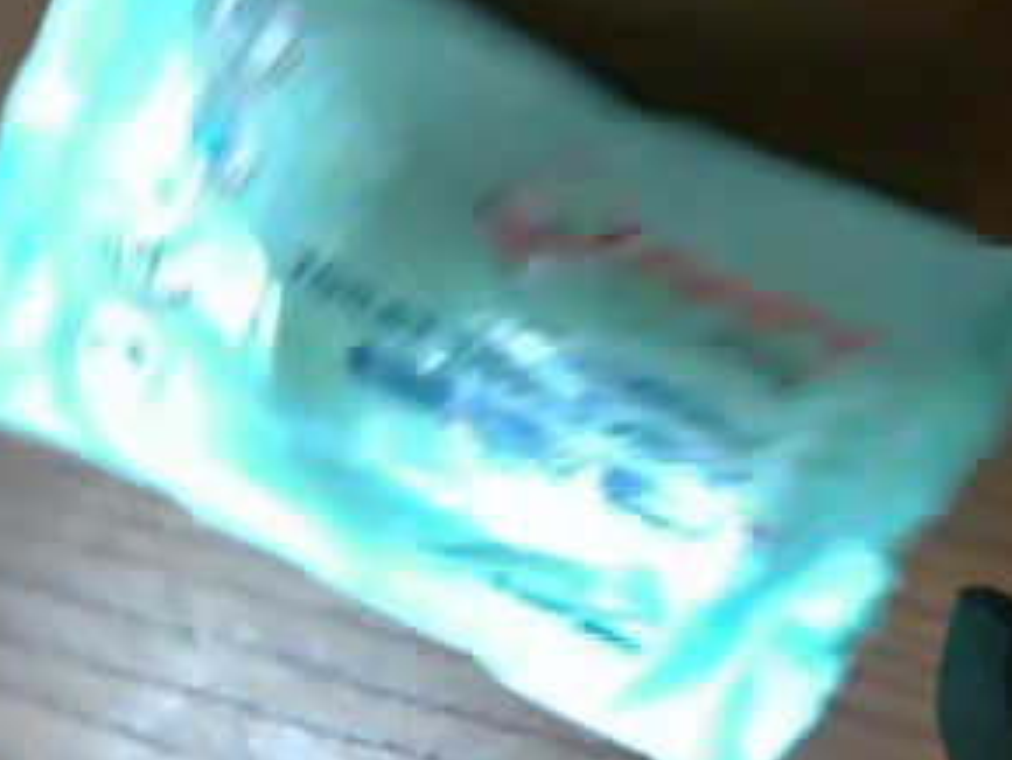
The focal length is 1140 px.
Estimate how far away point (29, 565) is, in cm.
17.2
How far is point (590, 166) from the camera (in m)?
0.140
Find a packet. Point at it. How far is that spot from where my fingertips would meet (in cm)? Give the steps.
Where the fingertips would meet: pixel (404, 717), depth ≈ 9.5 cm
Packet: pixel (530, 355), depth ≈ 13.1 cm
Ahead = object depth − fingertip depth = 13.1 − 9.5 = 3.6 cm
Right of the fingertips ≈ 1.4 cm
Down from the fingertips ≈ -2.9 cm
Distance = √(ahead² + right² + down²) = √(3.6² + 1.4² + (-2.9)²) = 4.8 cm
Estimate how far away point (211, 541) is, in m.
0.168
